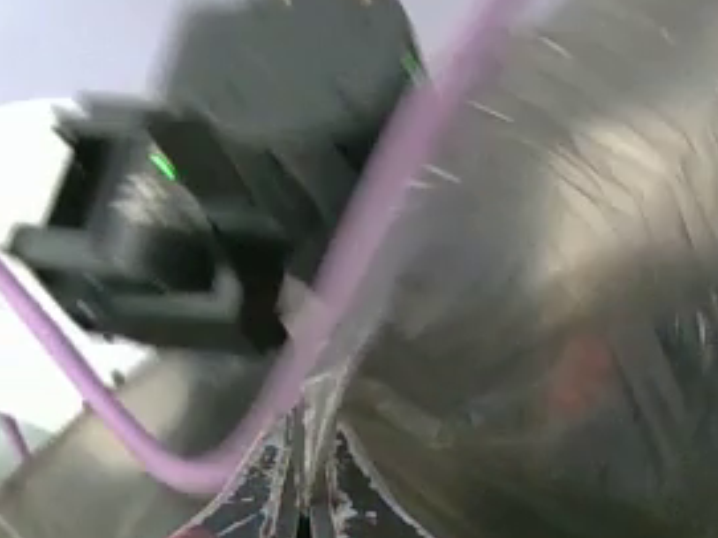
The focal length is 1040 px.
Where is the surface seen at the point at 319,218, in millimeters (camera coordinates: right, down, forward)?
(-11, -13, 274)

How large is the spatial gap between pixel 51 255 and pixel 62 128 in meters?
0.051

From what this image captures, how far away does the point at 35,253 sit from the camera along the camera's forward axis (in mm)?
329

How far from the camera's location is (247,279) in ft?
1.046

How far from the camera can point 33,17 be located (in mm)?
709

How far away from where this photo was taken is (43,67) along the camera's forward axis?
2.440ft

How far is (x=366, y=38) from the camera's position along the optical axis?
0.258 m

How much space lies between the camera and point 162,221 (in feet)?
1.055

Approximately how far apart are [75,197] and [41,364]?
0.157m

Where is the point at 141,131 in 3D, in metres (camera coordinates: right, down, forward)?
(-0.071, -0.045, 0.339)

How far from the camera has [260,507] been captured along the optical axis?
0.343ft

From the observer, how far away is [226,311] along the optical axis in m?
0.317

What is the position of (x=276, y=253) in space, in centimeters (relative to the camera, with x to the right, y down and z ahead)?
(-2.5, -0.5, 31.5)

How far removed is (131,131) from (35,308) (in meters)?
0.066

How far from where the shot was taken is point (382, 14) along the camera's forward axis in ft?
0.854
